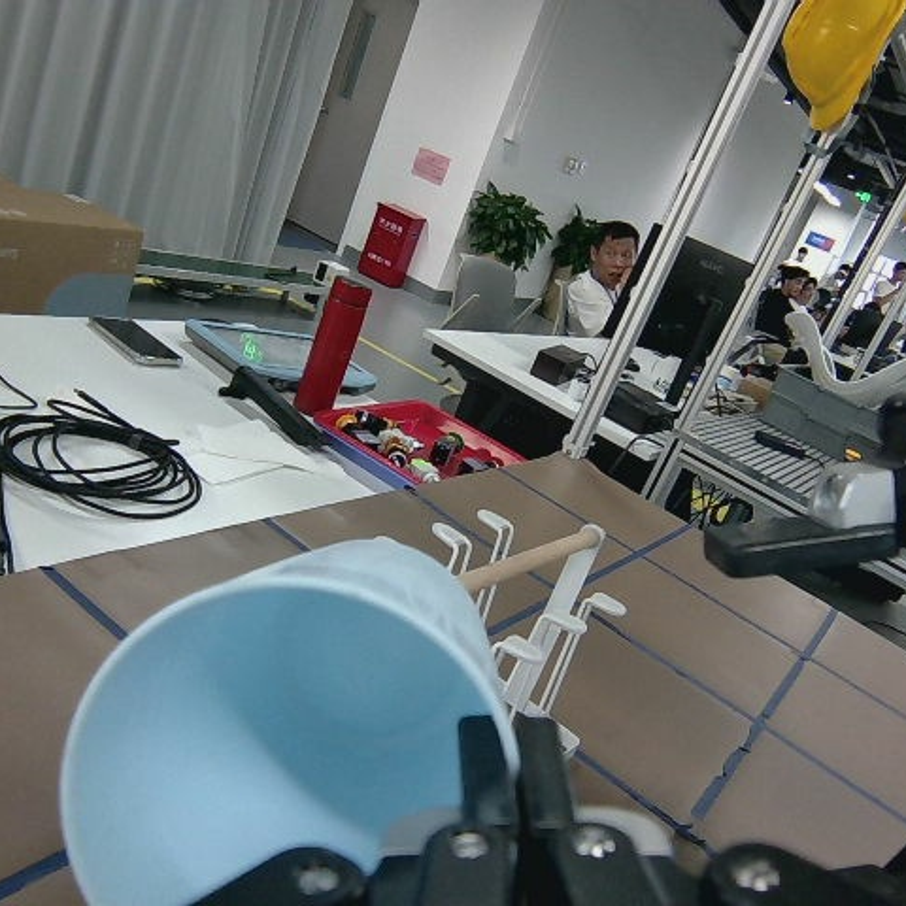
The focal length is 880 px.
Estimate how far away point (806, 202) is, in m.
1.747
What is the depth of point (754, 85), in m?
1.235
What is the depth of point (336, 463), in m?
1.250
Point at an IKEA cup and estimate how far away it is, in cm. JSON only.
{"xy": [280, 712], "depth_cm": 20.8}
